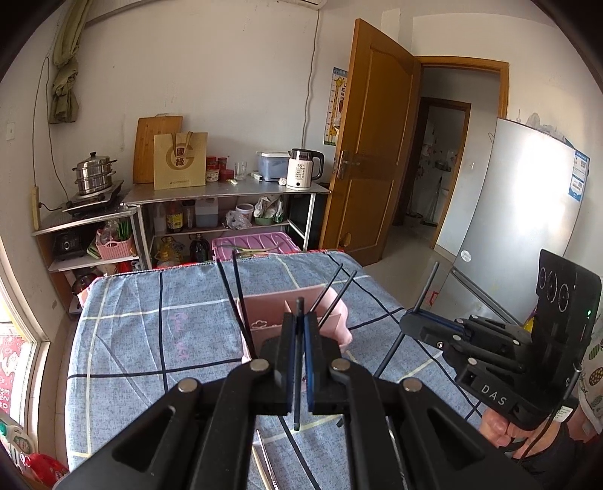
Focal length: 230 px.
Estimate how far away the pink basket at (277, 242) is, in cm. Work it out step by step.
Real span ≈ 53.7 cm
Edge pixels: (213, 250), (292, 240)
Span in the image = √((292 - 213)² + (250 - 240)²) = 80 px
Depth = focal length · real span / span in the image = 230 · 53.7 / 80 = 154.4 cm
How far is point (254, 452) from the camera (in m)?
0.231
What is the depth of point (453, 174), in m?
2.253
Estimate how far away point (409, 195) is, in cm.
312.3
